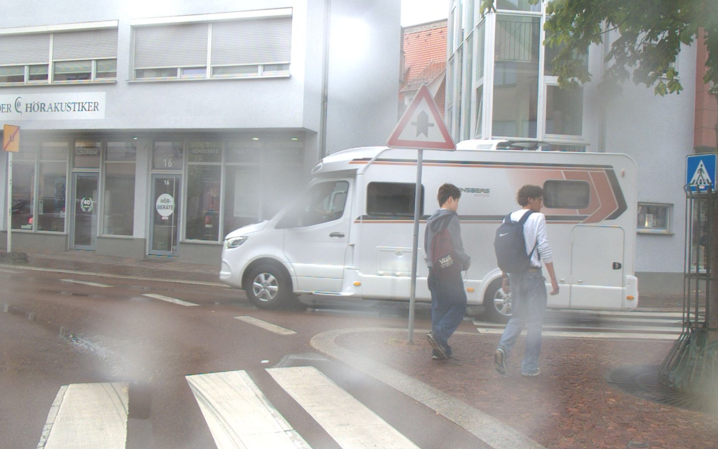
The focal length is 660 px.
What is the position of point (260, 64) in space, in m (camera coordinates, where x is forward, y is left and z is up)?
(16.08, 2.42, 3.76)

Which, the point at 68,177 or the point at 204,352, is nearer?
the point at 204,352

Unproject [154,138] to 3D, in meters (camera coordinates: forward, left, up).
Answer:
(17.72, 5.54, 2.23)

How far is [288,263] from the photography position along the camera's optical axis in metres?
11.1

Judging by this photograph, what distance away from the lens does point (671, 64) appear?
7.71m

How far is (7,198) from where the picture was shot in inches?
780

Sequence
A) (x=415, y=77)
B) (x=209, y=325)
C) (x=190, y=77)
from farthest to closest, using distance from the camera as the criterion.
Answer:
(x=415, y=77), (x=190, y=77), (x=209, y=325)

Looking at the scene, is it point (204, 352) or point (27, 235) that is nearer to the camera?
point (204, 352)

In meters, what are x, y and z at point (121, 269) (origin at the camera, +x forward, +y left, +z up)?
(15.65, 5.65, -1.02)

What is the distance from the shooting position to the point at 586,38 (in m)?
7.24

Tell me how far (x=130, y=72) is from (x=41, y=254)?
5.61 metres

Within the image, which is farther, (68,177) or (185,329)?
(68,177)

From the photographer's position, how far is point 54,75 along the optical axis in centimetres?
1817

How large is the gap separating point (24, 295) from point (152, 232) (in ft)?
23.6

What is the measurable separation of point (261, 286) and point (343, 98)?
27.6ft

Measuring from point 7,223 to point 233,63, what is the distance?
9043 mm

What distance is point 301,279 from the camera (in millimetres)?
10747

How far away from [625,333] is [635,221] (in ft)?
5.60

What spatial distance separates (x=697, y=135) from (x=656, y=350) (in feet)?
32.5

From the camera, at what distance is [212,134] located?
17.0 m

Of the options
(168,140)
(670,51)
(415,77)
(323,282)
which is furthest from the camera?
(415,77)

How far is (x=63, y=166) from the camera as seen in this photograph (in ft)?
75.5

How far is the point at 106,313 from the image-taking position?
9.65m
